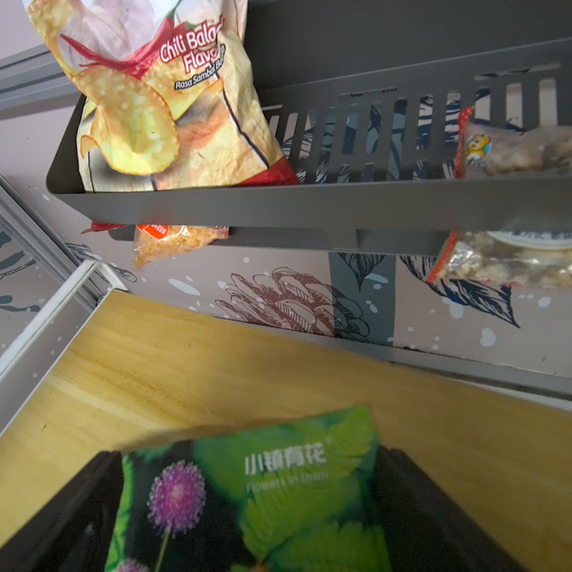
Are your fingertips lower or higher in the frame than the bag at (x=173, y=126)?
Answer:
lower
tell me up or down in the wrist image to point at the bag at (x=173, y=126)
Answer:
up
